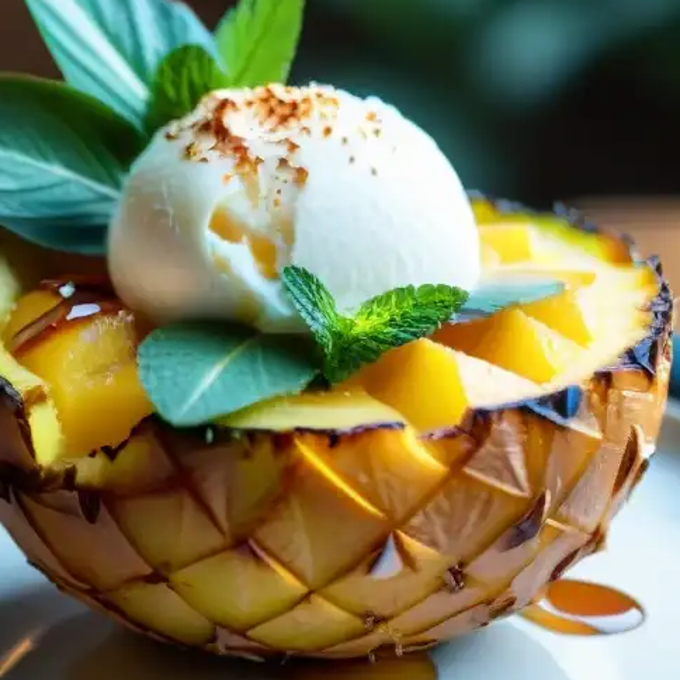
the green leaf at (13,151) distance from viewpoint: 50.3 cm
spatial distance the grilled pineapple half at (312,471) to the mint sprig at (367,319): 3.1 cm
the mint sprig at (367,319) z-depth: 44.2 cm
the grilled pineapple half at (312,471) camera depth: 42.5 cm
the scoop of ice cream at (287,208) ↔ the green leaf at (13,151) distance: 6.5 cm
straight-line distance the point at (80,472) to the point at (356,551): 4.8 cm
the point at (68,527) camera distance: 44.1 cm
the point at (212,534) distance from lens: 43.1 cm
